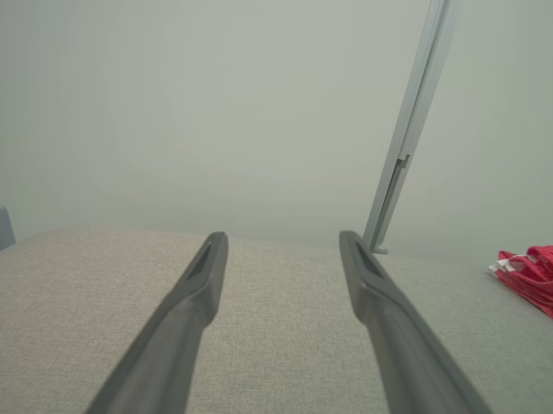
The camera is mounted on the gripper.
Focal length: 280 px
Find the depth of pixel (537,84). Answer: 0.633 meters, roughly.
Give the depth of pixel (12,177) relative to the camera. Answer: 0.705 meters or so.
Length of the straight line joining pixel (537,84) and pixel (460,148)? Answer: Roughly 0.224 meters in a straight line.
